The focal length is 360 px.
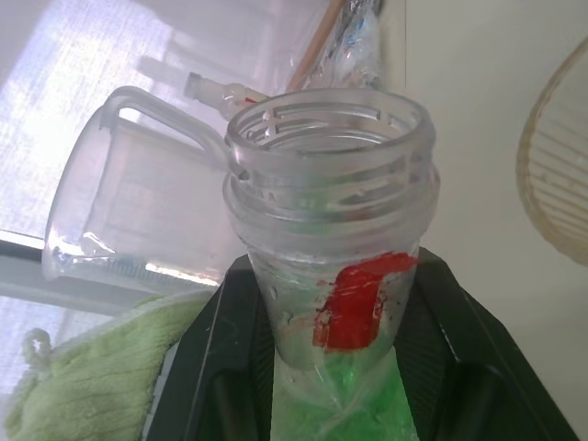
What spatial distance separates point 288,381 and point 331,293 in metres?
0.030

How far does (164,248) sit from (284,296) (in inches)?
12.11

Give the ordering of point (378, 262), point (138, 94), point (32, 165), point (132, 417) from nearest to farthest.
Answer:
point (378, 262)
point (132, 417)
point (138, 94)
point (32, 165)

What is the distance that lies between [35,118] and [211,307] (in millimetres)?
704

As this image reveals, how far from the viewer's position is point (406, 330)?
0.072m

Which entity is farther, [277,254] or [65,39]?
[65,39]

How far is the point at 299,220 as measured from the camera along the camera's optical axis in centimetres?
6.0

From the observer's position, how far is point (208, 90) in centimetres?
55.8

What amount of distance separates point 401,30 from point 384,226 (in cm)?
39.6

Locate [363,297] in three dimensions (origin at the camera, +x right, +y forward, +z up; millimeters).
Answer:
(12, 62, -13)

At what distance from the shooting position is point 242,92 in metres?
0.574

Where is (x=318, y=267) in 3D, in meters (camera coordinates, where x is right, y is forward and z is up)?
(0.004, 0.062, -0.008)

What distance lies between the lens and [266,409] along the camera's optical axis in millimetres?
67

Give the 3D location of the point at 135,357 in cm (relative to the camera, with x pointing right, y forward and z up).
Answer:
(-11.8, 26.7, -10.3)

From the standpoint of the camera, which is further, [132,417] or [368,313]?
[132,417]

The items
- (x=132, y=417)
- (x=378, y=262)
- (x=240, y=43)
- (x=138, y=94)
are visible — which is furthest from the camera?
(x=240, y=43)

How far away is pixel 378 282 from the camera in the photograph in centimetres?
6.2

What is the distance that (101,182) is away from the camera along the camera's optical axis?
0.332m

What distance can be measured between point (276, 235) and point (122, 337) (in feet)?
0.848

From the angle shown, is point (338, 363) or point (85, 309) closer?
point (338, 363)

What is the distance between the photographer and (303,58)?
628mm

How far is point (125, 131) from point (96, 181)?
5.5cm

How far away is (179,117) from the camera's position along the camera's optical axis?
1.166 feet
